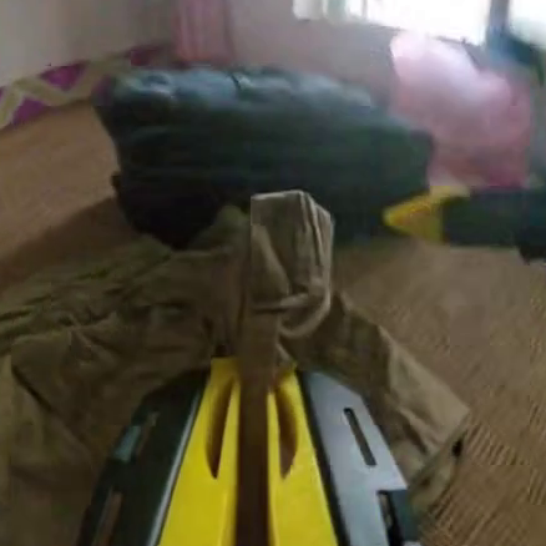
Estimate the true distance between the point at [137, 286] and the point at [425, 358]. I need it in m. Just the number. 0.345
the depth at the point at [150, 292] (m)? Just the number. 0.407
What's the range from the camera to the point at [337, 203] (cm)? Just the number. 46.5
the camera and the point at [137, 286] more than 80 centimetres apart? No
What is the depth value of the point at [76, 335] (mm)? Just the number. 350
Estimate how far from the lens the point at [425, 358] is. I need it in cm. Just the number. 34.8
